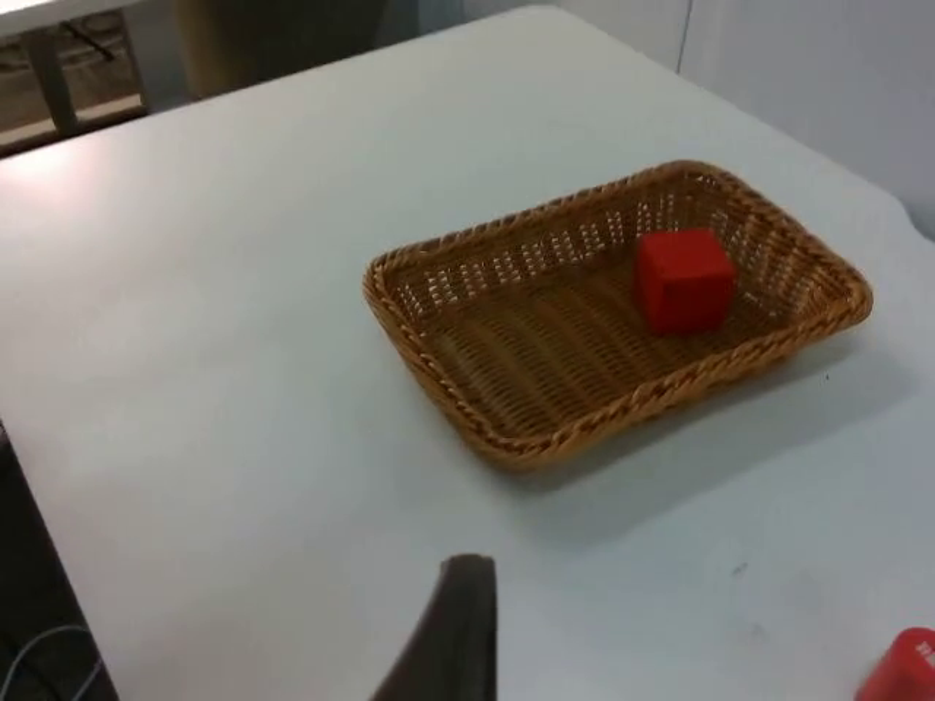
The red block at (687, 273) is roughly 65mm across.
